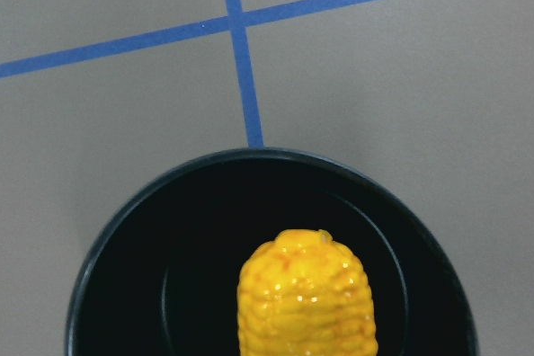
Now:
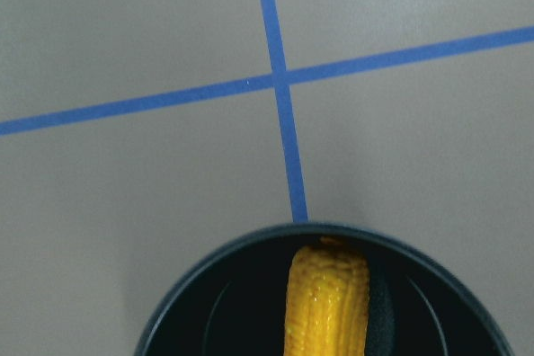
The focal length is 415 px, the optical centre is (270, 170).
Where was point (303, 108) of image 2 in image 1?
[260, 50]
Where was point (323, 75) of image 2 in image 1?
[280, 15]
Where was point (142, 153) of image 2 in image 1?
[97, 101]
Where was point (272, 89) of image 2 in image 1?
[228, 32]
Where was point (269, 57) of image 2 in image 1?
out of view
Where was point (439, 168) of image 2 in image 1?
[398, 108]
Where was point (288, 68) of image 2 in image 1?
[244, 10]
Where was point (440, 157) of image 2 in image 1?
[400, 97]
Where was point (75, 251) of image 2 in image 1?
[30, 203]
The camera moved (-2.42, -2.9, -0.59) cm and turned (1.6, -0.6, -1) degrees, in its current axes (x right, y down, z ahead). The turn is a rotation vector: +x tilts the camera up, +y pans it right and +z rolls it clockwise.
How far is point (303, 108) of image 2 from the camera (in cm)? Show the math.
Same point in image 1: (260, 50)
Lens distortion: small
Corrected for the turn = (260, 50) rotated by (-1.6, 0.6, 1) degrees = (266, 62)
Shift in y = 62 − 108 = -46 px
Pixels from centre = 62 − 170 = -108 px
Depth = (focal length × move down − pixels from centre × move ahead) ÷ shift = (415 × (-2.9) − (-108) × (-0.59)) ÷ (-46) = (-1203.5 − 63.72) ÷ (-46) = -1267.22 ÷ (-46) = 27.5 cm
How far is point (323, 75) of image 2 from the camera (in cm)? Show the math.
Same point in image 1: (280, 15)
Lens distortion: small
Corrected for the turn = (280, 15) rotated by (-1.6, 0.6, 1) degrees = (287, 28)
Shift in y = 28 − 75 = -47 px
Pixels from centre = 28 − 170 = -142 px
Depth = (focal length × move down − pixels from centre × move ahead) ÷ shift = (415 × (-2.9) − (-142) × (-0.59)) ÷ (-47) = (-1203.5 − 83.78) ÷ (-47) = -1287.28 ÷ (-47) = 27.4 cm
